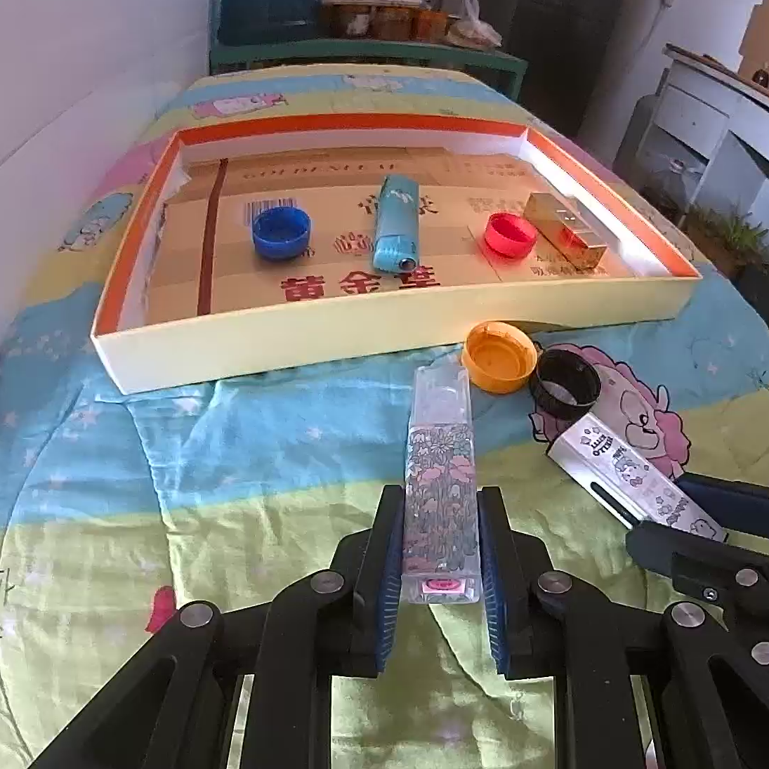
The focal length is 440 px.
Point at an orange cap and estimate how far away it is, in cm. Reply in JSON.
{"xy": [499, 357], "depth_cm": 18.0}
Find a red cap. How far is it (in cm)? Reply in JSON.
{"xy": [510, 234], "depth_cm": 24.8}
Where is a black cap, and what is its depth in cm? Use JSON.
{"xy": [564, 381], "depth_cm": 18.0}
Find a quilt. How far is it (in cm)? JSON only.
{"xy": [173, 468], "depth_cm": 12.7}
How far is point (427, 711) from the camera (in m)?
0.10
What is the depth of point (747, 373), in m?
0.23
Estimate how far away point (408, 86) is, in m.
0.50
